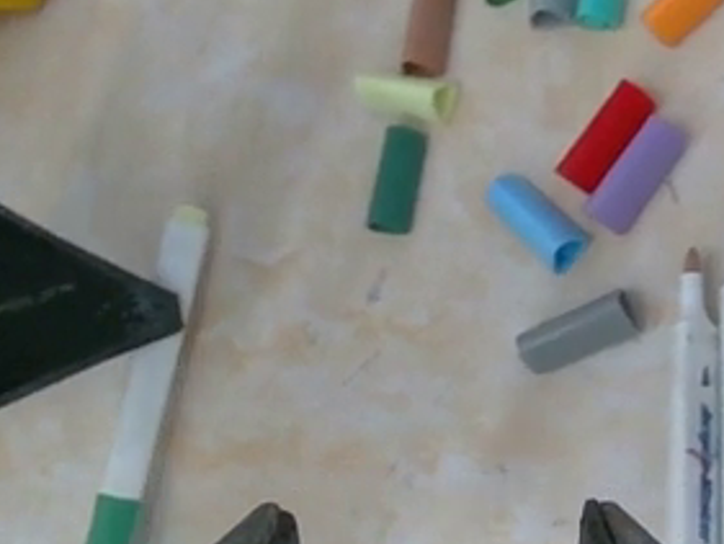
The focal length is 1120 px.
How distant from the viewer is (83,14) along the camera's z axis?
1.422 ft

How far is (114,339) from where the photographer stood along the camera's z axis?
329 millimetres

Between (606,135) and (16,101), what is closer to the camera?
(606,135)

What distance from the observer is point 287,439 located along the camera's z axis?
333 mm

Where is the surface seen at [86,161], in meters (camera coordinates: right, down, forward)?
(-0.097, -0.038, 0.412)

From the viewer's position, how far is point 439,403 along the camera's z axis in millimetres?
308

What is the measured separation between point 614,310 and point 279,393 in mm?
111

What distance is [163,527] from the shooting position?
35.1 cm

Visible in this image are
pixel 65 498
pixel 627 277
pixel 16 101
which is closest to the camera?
pixel 627 277

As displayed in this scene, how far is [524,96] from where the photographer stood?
31.9cm

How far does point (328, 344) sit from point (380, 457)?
40 millimetres

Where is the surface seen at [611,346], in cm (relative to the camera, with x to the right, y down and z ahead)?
(6.5, 2.0, 28.5)

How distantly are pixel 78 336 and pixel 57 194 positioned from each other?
109mm

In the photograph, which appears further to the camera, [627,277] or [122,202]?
[122,202]

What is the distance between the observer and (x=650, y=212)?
11.35 inches

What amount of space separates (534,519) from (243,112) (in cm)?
17.0

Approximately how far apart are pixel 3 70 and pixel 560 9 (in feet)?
0.778

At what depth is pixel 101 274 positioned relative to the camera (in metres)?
0.329

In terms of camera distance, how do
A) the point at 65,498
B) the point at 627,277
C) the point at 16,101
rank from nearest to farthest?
the point at 627,277, the point at 65,498, the point at 16,101

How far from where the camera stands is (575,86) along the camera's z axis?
311 mm

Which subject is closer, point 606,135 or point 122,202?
point 606,135

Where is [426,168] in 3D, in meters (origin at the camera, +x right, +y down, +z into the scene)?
(0.020, -0.030, 0.330)

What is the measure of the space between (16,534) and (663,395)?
23.1cm
